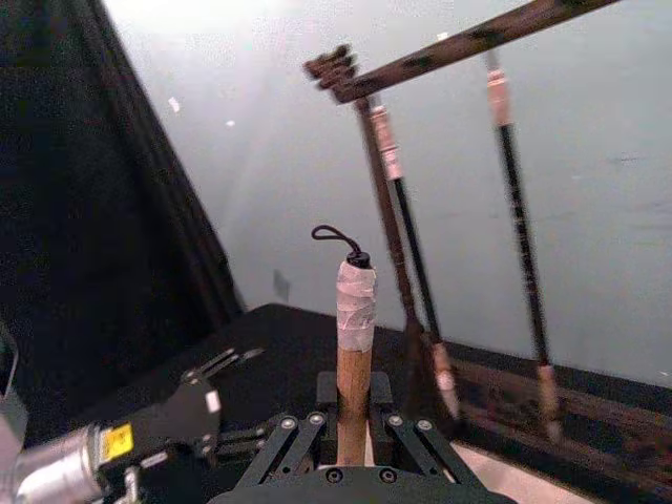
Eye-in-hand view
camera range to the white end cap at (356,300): 131 mm
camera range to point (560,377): 451 mm
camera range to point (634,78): 305 mm
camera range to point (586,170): 354 mm
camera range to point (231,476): 447 mm
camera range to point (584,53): 319 mm
